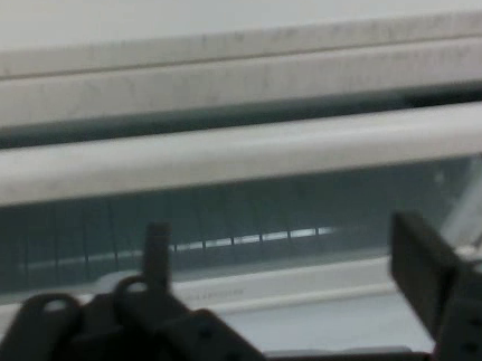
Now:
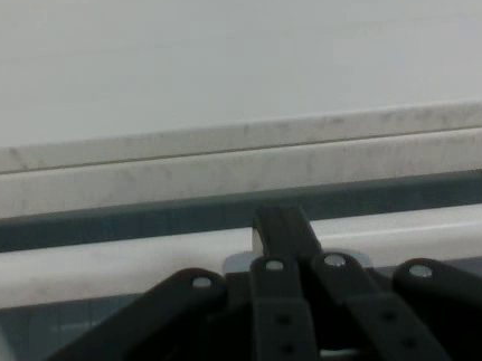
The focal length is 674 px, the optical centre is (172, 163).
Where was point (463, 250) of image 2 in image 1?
[405, 151]
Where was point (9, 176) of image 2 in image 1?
out of view
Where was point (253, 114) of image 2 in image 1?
[211, 26]
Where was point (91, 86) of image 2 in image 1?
[55, 0]
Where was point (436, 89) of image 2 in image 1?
[383, 5]
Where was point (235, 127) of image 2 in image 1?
[194, 38]
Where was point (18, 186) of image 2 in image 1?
out of view
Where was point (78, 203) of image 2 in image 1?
[44, 115]
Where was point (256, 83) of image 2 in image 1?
out of view
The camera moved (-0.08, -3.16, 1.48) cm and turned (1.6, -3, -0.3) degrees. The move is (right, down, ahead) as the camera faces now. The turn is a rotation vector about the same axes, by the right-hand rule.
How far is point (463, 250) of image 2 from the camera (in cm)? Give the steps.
Match in image 1: (405, 151)
Lens distortion: small
Corrected for the turn = (405, 151) rotated by (-1.6, 3, 0.3) degrees = (445, 171)
Disparity in y = 171 - 250 = -79 px
Pixels from centre = 171 - 163 = 8 px
Depth = (focal length * move down - pixels from centre * move ahead) / disparity = (674 * (-3.16) - 8 * 1.48) / (-79) = (-2129.84 - 11.84) / (-79) = -2141.68 / (-79) = 27.1 cm
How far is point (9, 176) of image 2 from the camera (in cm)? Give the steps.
Match in image 1: out of view, so can't triangulate
Estimated depth: about 28.8 cm
